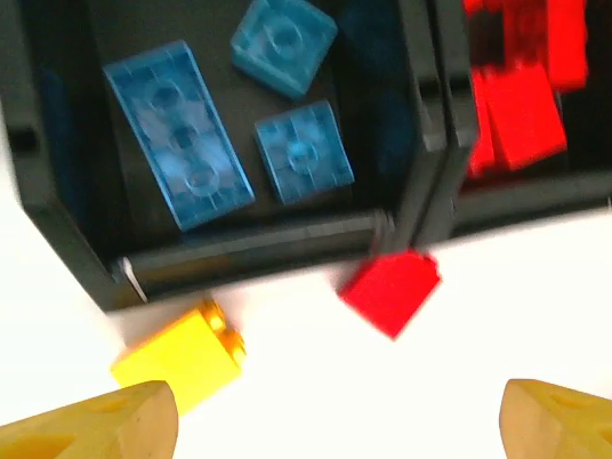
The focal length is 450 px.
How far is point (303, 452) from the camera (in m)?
0.215
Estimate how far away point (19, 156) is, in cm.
11.3
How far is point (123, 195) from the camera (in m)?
0.183
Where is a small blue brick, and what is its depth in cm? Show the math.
Position in the image: (300, 145)
Edge pixels: (290, 112), (316, 191)
Span in pixels = √((316 - 290)² + (191 - 112)²) = 83 px
Actual span ≈ 3.3 cm
Distance from the camera = focal length · actual span / span in pixels = 450 · 3.3 / 83 = 17.9 cm
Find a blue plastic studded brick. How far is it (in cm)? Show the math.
Position in the image: (159, 86)
Edge pixels: (144, 53), (216, 217)
Span in pixels = √((216 - 144)² + (217 - 53)²) = 179 px
Actual span ≈ 6.6 cm
Distance from the camera = focal length · actual span / span in pixels = 450 · 6.6 / 179 = 16.6 cm
